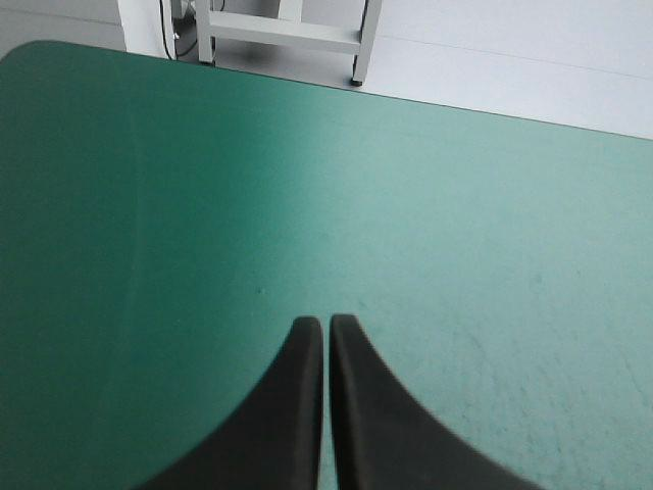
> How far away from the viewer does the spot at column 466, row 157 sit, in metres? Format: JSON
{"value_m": 0.475}
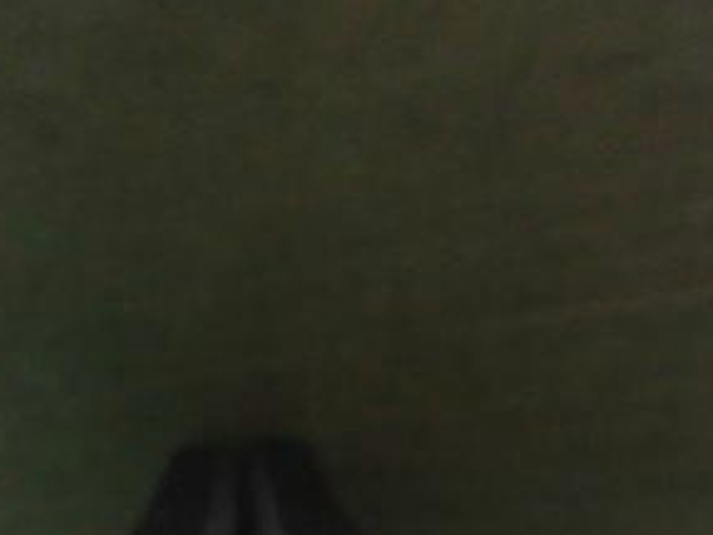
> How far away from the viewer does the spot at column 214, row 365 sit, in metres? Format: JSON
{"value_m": 0.114}
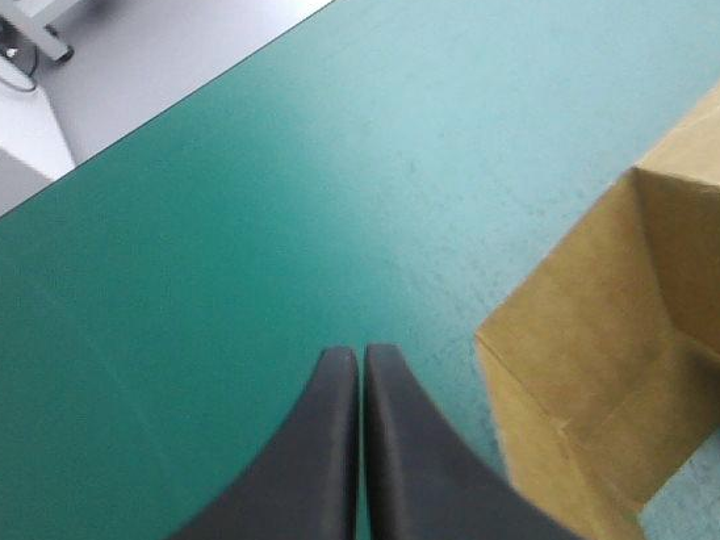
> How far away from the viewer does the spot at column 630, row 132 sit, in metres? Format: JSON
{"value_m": 0.458}
